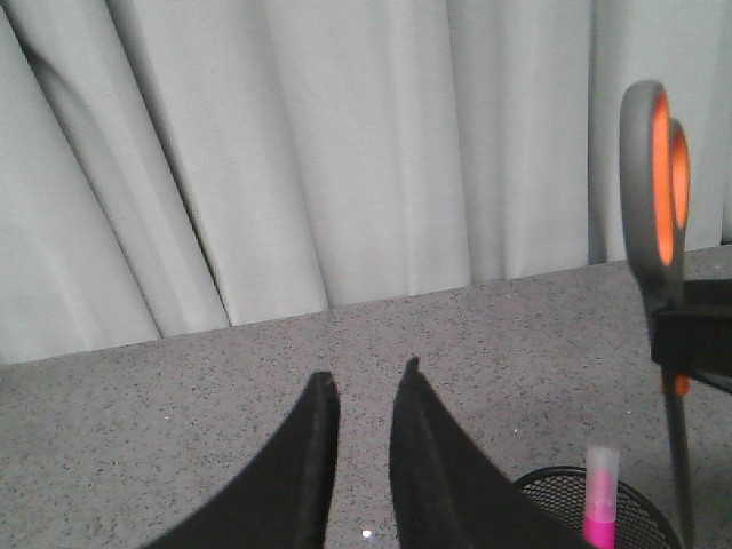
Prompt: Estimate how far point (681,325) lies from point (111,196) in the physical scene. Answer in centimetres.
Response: 47.1cm

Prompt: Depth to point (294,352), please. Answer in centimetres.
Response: 55.2cm

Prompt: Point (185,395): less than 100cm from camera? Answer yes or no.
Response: yes

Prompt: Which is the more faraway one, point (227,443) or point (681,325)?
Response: point (227,443)

